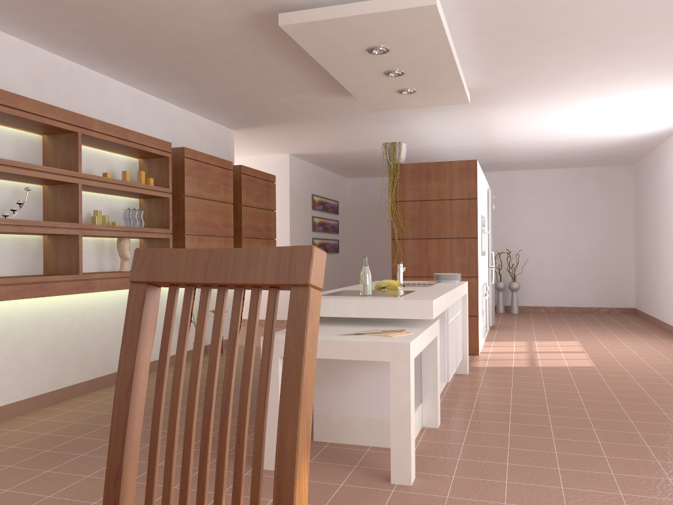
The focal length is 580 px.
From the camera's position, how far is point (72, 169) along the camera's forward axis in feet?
12.8

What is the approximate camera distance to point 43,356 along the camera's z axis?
159 inches

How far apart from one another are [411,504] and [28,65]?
3.66 metres

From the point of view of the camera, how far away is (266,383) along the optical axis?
2.60 ft

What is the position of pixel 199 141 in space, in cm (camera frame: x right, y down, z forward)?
(-142, -116, 605)

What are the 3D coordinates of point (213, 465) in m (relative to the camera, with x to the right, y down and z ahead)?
(-0.61, 1.06, 2.91)

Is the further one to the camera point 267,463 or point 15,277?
point 15,277

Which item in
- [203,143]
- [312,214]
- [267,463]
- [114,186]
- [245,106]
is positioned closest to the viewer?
[267,463]

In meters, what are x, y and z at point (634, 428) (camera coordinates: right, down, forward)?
(1.77, 1.04, 3.45)

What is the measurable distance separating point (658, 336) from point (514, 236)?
3.58 metres

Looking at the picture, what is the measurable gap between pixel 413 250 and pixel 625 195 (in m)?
5.55

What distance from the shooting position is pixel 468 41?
13.1 feet

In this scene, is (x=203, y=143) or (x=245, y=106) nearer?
(x=245, y=106)

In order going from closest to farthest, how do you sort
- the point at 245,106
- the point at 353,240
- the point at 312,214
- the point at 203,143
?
the point at 245,106, the point at 203,143, the point at 312,214, the point at 353,240

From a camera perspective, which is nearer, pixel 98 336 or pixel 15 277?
pixel 15 277

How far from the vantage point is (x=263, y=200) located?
6.66 meters

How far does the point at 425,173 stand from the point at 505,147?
2.49 metres

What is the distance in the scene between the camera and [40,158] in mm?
3951

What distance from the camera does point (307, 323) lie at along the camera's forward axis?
0.76 metres

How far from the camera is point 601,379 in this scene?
4771 mm

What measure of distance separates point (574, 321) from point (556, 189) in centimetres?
257

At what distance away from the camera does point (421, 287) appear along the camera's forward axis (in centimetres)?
432

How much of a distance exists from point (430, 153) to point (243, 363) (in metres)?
7.97
